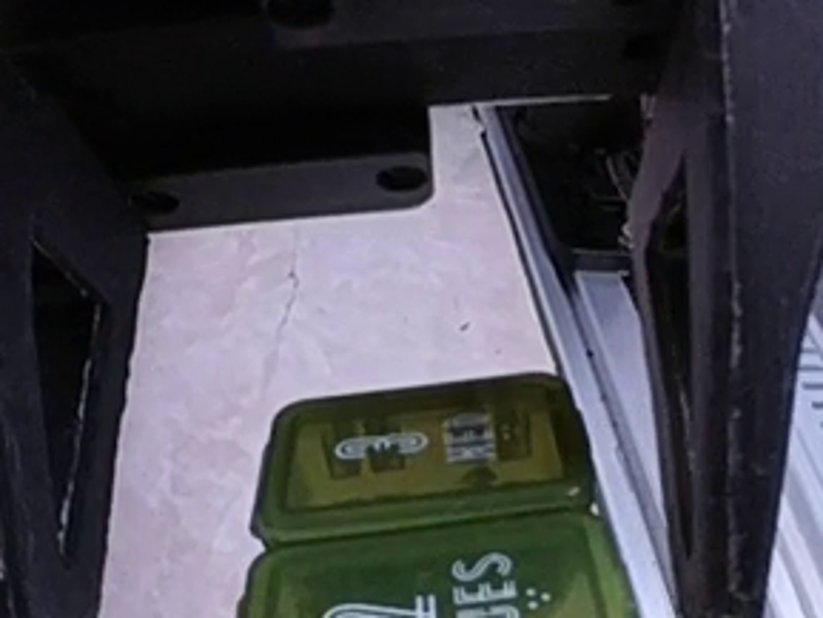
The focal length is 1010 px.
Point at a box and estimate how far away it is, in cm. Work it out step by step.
Position in the image: (459, 451)
Edges: (262, 475), (585, 438)
Size in pixels = sqrt((585 - 262)^2 + (475 - 438)^2) = 325 px
True size: about 3.8 cm
Depth = focal length * true size / size in pixels = 1010 * 3.8 / 325 = 11.8 cm
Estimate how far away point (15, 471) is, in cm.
10.2
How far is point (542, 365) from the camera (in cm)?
38.0
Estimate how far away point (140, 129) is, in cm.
13.7
